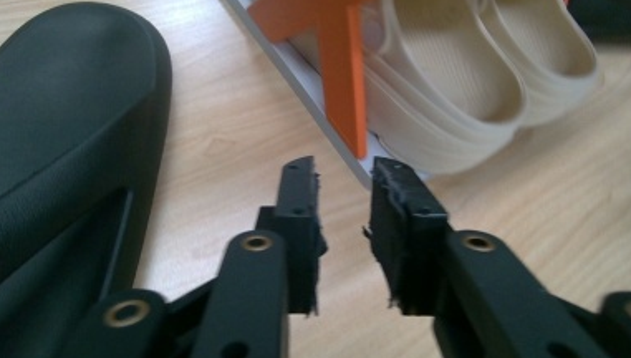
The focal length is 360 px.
The range from the camera to pixel 116,95 is 7in.
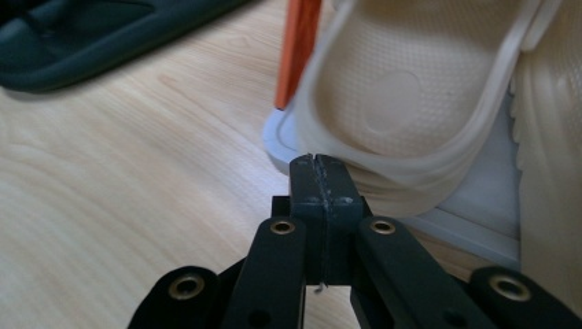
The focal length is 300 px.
The range from the camera to pixel 39,71 is 9in.
